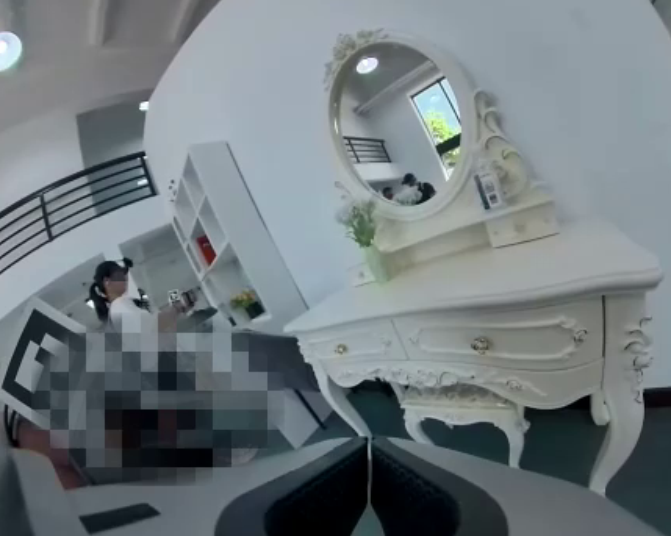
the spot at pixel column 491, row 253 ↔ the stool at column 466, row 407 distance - 40.6 cm
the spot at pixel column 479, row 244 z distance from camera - 59.3 cm
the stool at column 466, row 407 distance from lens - 48.2 cm
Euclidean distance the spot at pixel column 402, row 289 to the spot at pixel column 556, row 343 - 36.2 cm
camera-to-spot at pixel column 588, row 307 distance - 21.1 cm
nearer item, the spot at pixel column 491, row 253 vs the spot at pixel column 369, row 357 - The spot at pixel column 491, row 253
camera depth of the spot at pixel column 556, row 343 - 24.1 cm
